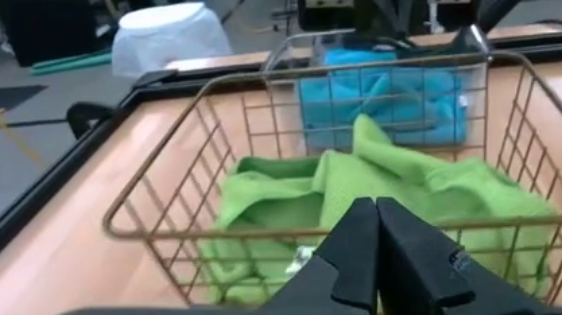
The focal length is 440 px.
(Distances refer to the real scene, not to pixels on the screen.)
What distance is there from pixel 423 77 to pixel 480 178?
17.8cm

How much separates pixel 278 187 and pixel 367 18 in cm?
20.5

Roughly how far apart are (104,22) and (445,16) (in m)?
4.643

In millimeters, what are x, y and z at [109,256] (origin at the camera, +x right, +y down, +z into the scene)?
(-158, 93, 431)

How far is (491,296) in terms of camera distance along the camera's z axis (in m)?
0.058

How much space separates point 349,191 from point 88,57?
4.398m

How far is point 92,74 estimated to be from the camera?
390.4 centimetres

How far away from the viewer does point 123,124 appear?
27.06 inches

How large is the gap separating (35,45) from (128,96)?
4.120 metres

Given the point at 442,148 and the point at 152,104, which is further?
the point at 152,104

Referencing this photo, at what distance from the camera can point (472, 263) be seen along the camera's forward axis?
68 millimetres

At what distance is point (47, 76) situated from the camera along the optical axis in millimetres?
4064

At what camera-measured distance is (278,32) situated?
12.141 ft

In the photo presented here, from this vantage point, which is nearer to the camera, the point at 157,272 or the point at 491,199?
the point at 491,199

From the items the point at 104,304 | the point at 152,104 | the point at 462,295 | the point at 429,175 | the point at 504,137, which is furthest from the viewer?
the point at 152,104

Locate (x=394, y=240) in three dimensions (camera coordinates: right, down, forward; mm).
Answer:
(22, 16, 81)

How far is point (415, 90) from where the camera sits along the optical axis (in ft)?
1.436

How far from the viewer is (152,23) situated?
235.7 centimetres

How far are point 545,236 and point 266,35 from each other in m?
3.601

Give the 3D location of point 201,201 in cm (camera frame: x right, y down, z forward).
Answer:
(-8.2, 4.6, 47.5)

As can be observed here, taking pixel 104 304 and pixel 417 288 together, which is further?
pixel 104 304

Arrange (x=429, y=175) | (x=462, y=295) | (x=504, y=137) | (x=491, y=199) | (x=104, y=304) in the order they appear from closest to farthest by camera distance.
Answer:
(x=462, y=295), (x=491, y=199), (x=429, y=175), (x=104, y=304), (x=504, y=137)

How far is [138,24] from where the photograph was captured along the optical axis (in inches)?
94.60
